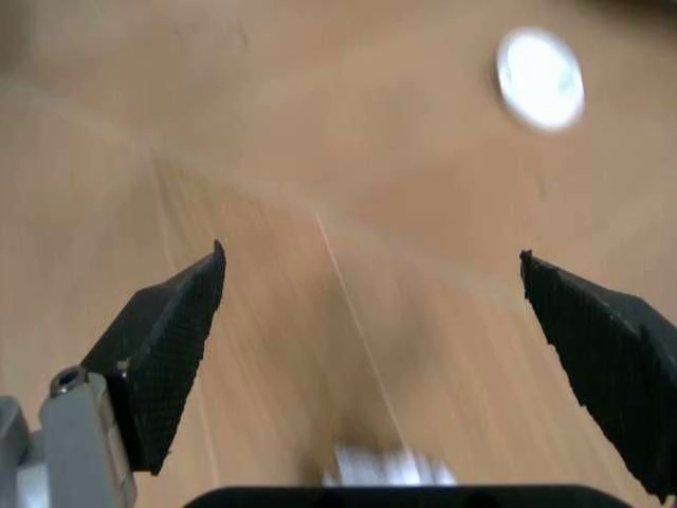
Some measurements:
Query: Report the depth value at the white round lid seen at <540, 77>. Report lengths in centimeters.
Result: The camera is 38.4 centimeters from the white round lid seen at <540, 77>.
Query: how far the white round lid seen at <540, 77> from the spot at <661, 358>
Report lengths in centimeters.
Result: Roughly 39.3 centimeters.
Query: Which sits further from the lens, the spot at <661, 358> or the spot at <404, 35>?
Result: The spot at <404, 35>, I'd say.
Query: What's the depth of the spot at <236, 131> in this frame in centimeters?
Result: The camera is 37.0 centimeters from the spot at <236, 131>.
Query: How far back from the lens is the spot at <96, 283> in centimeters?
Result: Looks like 31.4 centimeters.
